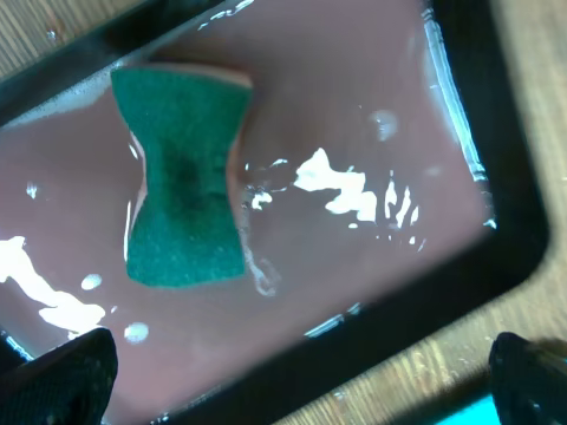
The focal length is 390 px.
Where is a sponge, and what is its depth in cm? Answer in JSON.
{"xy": [181, 106], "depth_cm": 14.5}
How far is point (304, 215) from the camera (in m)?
0.197
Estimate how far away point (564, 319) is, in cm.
26.5
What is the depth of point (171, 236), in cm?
16.0
